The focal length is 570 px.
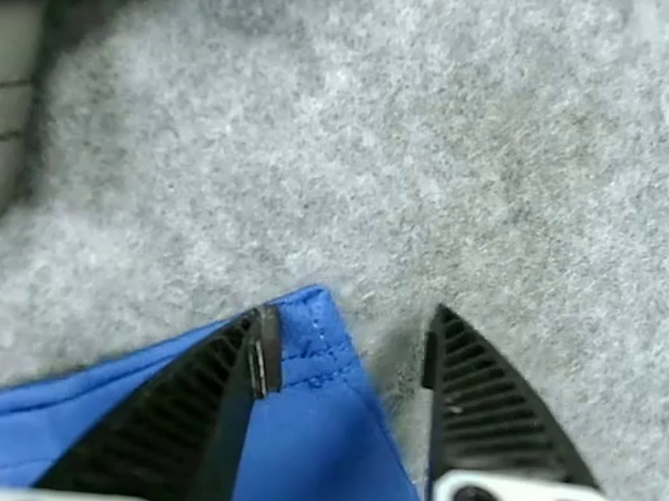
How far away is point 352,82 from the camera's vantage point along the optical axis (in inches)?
5.18

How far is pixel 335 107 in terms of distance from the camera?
0.131 metres

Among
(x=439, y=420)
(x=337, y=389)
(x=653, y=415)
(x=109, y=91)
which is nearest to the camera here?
(x=439, y=420)

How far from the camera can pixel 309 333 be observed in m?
0.136

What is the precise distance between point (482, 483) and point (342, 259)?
0.069 m

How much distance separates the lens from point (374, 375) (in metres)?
0.147

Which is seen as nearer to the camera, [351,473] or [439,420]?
[439,420]

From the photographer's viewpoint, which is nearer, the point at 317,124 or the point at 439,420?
the point at 439,420

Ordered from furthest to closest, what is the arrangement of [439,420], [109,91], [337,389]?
[337,389], [109,91], [439,420]

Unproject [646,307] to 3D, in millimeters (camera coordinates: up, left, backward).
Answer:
(-16, -86, -166)

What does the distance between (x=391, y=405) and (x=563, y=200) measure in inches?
2.70

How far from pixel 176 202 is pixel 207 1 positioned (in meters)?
0.044

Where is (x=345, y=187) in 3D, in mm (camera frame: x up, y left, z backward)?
(15, -3, -135)

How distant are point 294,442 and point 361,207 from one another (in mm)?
59

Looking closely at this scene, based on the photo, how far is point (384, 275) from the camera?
142 millimetres

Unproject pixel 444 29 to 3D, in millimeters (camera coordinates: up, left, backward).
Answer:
(51, -26, -134)

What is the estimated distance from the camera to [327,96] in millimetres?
131

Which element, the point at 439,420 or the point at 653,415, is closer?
the point at 439,420

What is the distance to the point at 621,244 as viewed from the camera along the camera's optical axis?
15.9cm

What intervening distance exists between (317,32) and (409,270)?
2.39 inches

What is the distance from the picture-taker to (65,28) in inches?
4.46

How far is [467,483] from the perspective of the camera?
7.8cm
